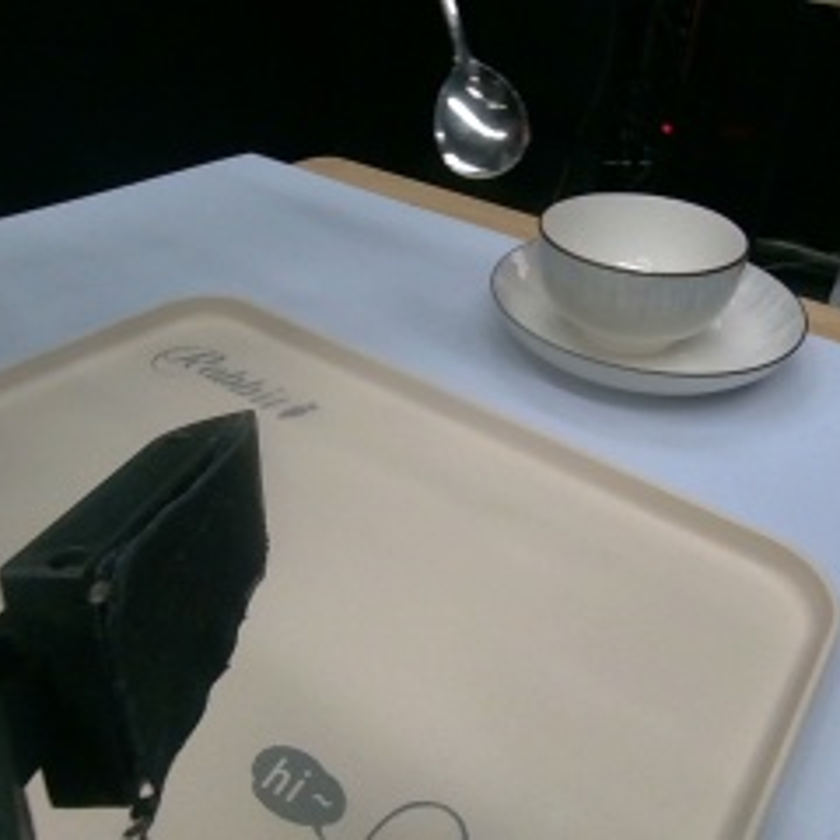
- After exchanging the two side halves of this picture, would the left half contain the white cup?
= yes
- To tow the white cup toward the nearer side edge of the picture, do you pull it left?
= no
